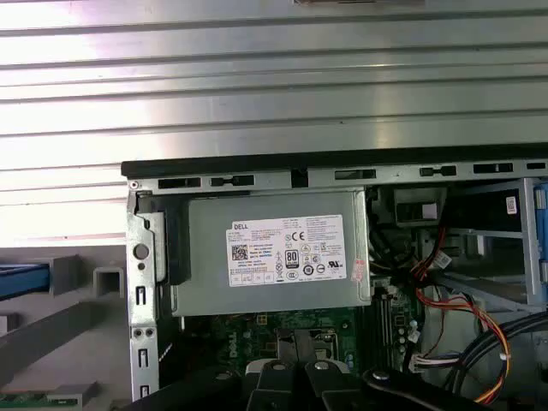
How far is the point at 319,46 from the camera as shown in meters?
0.389

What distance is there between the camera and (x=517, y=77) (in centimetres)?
39.4

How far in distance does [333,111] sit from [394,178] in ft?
0.641

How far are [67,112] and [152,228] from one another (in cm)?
26.5

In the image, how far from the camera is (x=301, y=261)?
22.2 centimetres

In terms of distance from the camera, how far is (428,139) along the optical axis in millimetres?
389

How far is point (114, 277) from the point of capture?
0.346 meters

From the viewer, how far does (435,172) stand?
0.217 meters

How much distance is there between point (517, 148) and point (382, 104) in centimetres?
19.5

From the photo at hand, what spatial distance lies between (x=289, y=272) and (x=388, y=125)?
0.815ft

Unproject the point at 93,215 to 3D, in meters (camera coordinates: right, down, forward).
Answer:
(-0.203, 0.006, 0.378)

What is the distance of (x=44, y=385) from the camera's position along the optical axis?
36.2 centimetres

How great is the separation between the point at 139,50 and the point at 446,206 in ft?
1.220

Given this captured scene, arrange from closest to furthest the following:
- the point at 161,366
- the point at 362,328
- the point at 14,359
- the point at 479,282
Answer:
1. the point at 161,366
2. the point at 14,359
3. the point at 479,282
4. the point at 362,328

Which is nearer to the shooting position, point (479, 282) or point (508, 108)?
point (479, 282)

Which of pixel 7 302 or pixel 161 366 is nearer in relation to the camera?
pixel 161 366

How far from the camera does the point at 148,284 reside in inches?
8.08

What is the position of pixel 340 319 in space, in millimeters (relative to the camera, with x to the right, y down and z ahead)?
(70, 117, 360)

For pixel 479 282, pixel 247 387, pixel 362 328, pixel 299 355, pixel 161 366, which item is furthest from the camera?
pixel 362 328

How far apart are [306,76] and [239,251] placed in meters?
0.253

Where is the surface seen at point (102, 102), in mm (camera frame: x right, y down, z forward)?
(-196, -122, 382)

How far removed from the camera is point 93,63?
15.07 inches

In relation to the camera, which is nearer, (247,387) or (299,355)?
(247,387)
